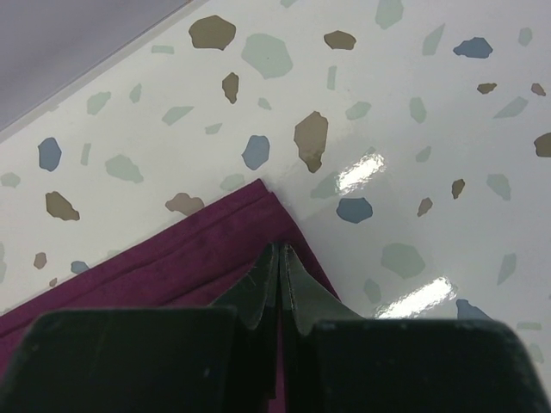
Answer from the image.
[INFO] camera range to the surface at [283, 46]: 151 mm.
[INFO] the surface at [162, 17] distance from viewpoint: 153 mm.
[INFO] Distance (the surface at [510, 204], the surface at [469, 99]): 50 mm.
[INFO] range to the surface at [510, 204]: 148 mm.
